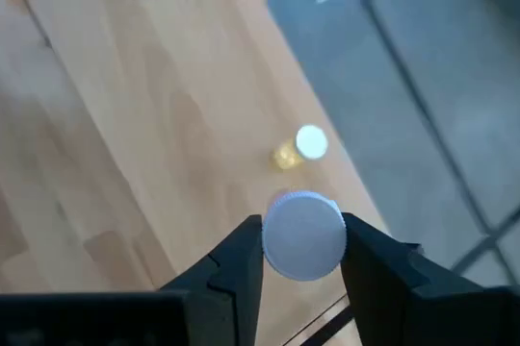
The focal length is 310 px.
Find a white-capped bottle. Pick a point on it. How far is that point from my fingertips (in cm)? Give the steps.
Where the fingertips would meet: at (303, 226), depth ≈ 10.9 cm
White-capped bottle: at (303, 235), depth ≈ 9.3 cm
Forward = object depth − fingertip depth = 9.3 − 10.9 = -1.6 cm
Right of the fingertips ≈ -0.1 cm
Down from the fingertips ≈ 0.0 cm
Distance = √(forward² + right² + down²) = √((-1.6)² + (-0.1)² + 0.0²) = 1.6 cm
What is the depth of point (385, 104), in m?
1.687
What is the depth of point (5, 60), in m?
0.357
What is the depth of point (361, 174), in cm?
154.4
